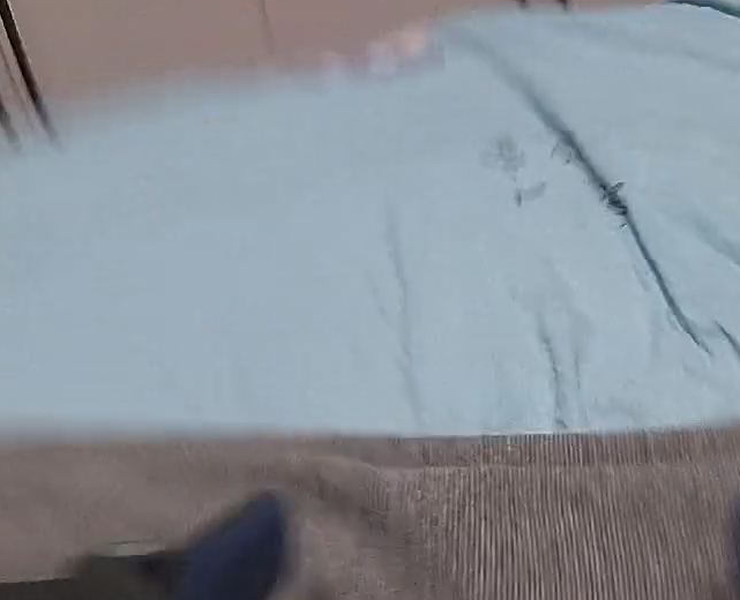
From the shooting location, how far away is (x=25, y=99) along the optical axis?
1.26 meters

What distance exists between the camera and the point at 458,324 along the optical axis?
0.903ft

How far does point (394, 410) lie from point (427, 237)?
84 mm

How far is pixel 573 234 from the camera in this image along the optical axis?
0.30 metres

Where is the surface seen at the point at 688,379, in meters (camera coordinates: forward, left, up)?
(0.234, -0.090, -0.023)

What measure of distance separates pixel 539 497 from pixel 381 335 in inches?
4.06

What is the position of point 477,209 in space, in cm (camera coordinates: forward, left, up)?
(32.4, -4.0, 3.4)

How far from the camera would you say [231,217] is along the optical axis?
14.62 inches

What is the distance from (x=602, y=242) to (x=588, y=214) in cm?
1.9

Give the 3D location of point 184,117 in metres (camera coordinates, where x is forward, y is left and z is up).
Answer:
(0.481, 0.108, 0.104)

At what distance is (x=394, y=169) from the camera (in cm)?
36.3

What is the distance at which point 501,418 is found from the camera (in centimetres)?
24.1

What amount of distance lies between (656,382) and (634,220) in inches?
3.19

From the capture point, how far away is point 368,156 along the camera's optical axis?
381 millimetres

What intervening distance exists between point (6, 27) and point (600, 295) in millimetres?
1192

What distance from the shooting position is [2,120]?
1.28 m

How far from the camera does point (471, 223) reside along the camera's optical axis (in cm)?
31.7
